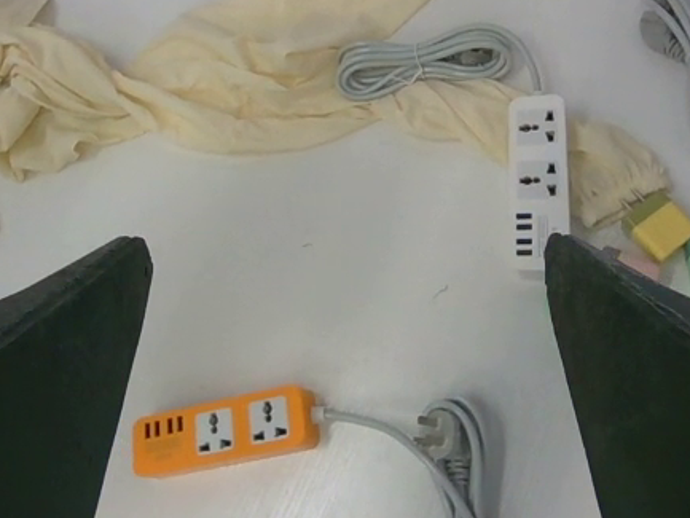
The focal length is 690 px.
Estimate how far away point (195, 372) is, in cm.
63.2
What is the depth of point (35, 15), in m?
0.89
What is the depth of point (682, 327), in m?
0.09
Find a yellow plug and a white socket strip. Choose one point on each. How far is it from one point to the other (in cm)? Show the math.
Yellow plug: at (655, 223), depth ≈ 54.2 cm
White socket strip: at (539, 144), depth ≈ 58.9 cm
Difference across the image ≈ 10.2 cm
Depth difference = 58.9 - 54.2 = 4.7 cm
Distance = √(difference across the image² + depth difference²) = √(10.2² + 4.7²) = 11.2 cm
